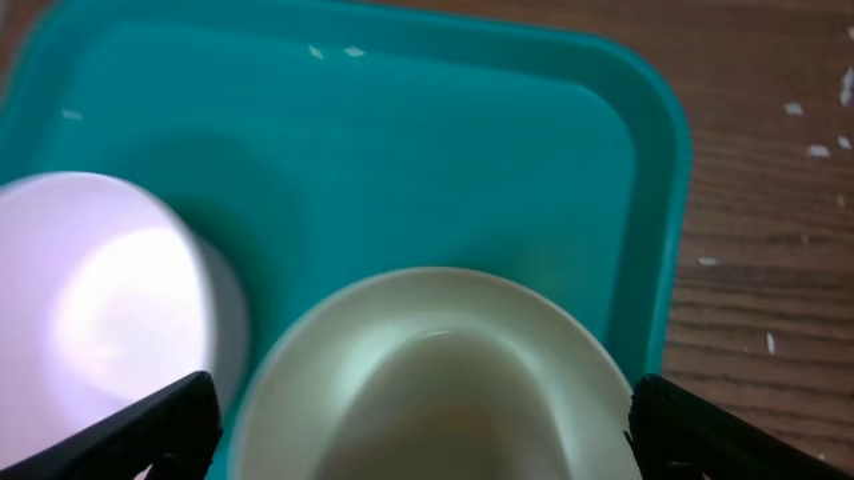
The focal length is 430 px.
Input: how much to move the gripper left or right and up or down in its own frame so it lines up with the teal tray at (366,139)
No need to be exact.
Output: Left: 3 centimetres, then up: 3 centimetres.
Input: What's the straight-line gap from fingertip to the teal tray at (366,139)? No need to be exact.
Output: 13 centimetres.
